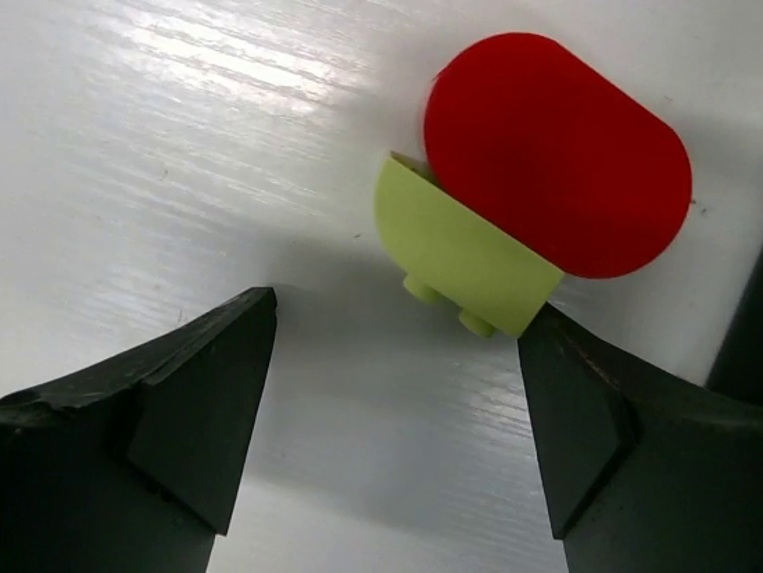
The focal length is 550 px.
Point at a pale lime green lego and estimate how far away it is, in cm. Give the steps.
Position in the image: (457, 257)
Endpoints: (376, 198), (532, 316)
Span in the image = √((532 - 376)² + (316 - 198)²) = 196 px
Physical span ≈ 4.5 cm
Distance = focal length · physical span / span in the image = 550 · 4.5 / 196 = 12.6 cm
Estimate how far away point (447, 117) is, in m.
0.119
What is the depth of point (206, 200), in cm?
14.5
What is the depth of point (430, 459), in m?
0.165
